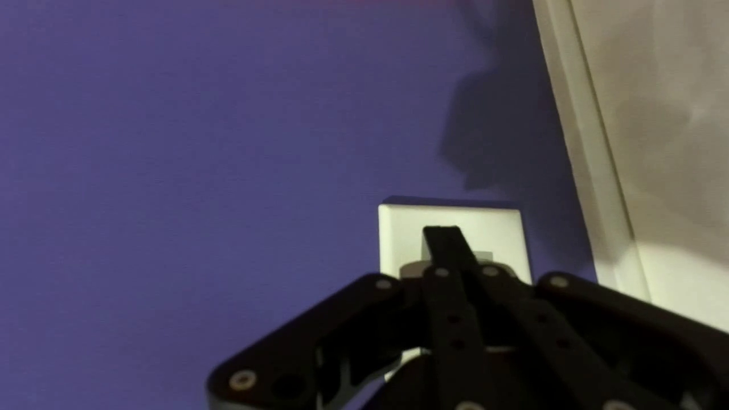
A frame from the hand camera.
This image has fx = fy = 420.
- measured depth of the switch near column 495, row 228: 0.222 meters
- the spot at pixel column 705, row 242 distance to camera: 0.184 meters
- range to the spot at pixel column 88, row 378: 0.172 meters
- viewer distance to the spot at pixel column 501, row 299: 0.108 meters
- the spot at pixel column 516, row 122/the spot at pixel column 267, row 193 farther from lens: the spot at pixel column 516, row 122
- camera range to the spot at pixel column 244, row 205: 0.204 meters
